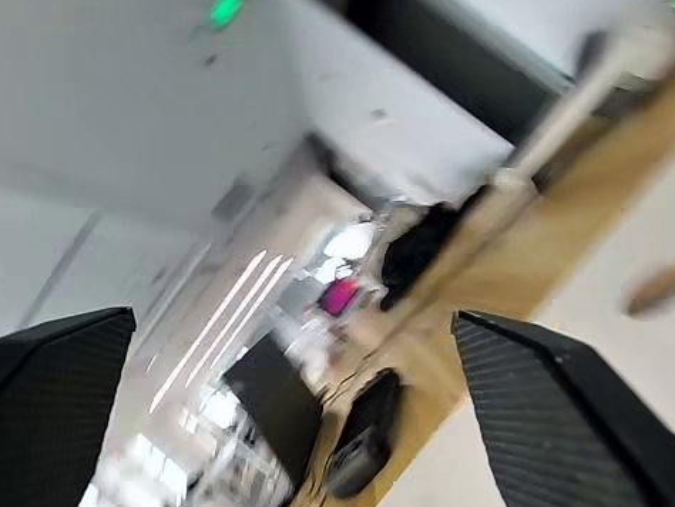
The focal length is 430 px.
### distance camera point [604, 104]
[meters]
~0.587 meters.

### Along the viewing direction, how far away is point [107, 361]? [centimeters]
~8.0 centimeters.

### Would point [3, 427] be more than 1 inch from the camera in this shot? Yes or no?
Yes.

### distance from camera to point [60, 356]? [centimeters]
~6.8 centimeters.

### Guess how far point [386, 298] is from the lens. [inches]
~49.9 inches.

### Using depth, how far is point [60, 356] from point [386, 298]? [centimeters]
~122.1 centimeters.

